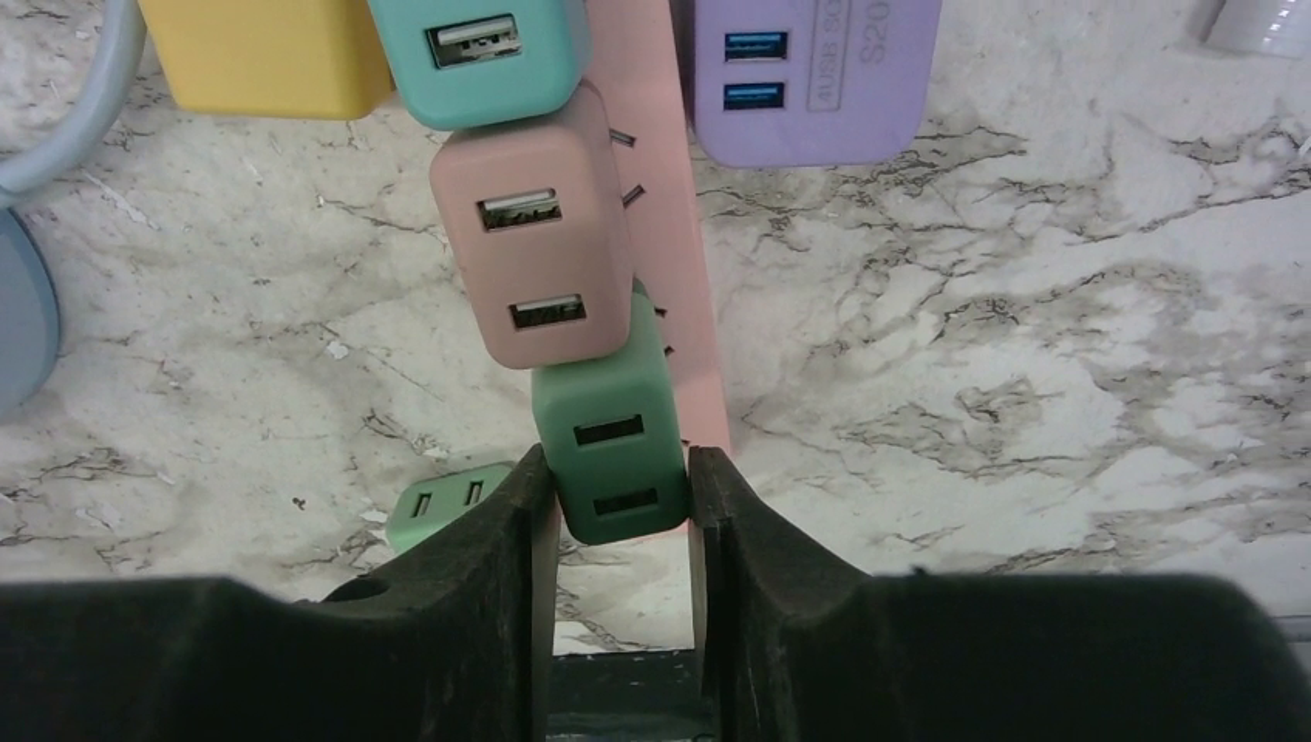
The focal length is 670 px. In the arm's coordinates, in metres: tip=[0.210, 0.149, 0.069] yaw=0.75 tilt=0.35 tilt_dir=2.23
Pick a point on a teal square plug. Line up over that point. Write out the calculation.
Teal square plug: pixel (449, 495)
Going straight down, the gripper lands at: (629, 458)
Offset right in the image ~ -0.059 m
Offset up in the image ~ -0.050 m
Image right, in the arm's axes = (cos(yaw), sin(yaw)) = (cos(0.75), sin(0.75)) = (0.732, 0.682)
Image up, in the arm's axes = (-sin(yaw), cos(yaw)) = (-0.682, 0.732)
Move = offset right * image right + offset up * image up = -0.059 * (0.732, 0.682) + (-0.050) * (-0.682, 0.732) = (-0.009, -0.077) m
Target = tip + move = (0.210, 0.149) + (-0.009, -0.077) = (0.201, 0.072) m
Length of the move = sqrt((-0.009)**2 + (-0.077)**2) = 0.078 m
Lined up already (within 0.02 m)? 0.078 >= 0.02, so no
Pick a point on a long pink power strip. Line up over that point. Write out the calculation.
Long pink power strip: pixel (629, 73)
Going straight down, the gripper lands at: (629, 458)
Offset right in the image ~ 0.002 m
Offset up in the image ~ 0.075 m
Image right, in the arm's axes = (cos(yaw), sin(yaw)) = (cos(0.75), sin(0.75)) = (0.732, 0.682)
Image up, in the arm's axes = (-sin(yaw), cos(yaw)) = (-0.682, 0.732)
Move = offset right * image right + offset up * image up = 0.002 * (0.732, 0.682) + 0.075 * (-0.682, 0.732) = (-0.050, 0.056) m
Target = tip + move = (0.210, 0.149) + (-0.050, 0.056) = (0.160, 0.205) m
Length of the move = sqrt((-0.050)**2 + 0.056**2) = 0.075 m
Lined up already (within 0.02 m)? 0.075 >= 0.02, so no
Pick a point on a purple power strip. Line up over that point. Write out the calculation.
Purple power strip: pixel (807, 81)
Going straight down, the gripper lands at: (629, 458)
Offset right in the image ~ 0.038 m
Offset up in the image ~ 0.074 m
Image right, in the arm's axes = (cos(yaw), sin(yaw)) = (cos(0.75), sin(0.75)) = (0.732, 0.682)
Image up, in the arm's axes = (-sin(yaw), cos(yaw)) = (-0.682, 0.732)
Move = offset right * image right + offset up * image up = 0.038 * (0.732, 0.682) + 0.074 * (-0.682, 0.732) = (-0.023, 0.080) m
Target = tip + move = (0.210, 0.149) + (-0.023, 0.080) = (0.187, 0.229) m
Length of the move = sqrt((-0.023)**2 + 0.080**2) = 0.083 m
Lined up already (within 0.02 m)? 0.083 >= 0.02, so no
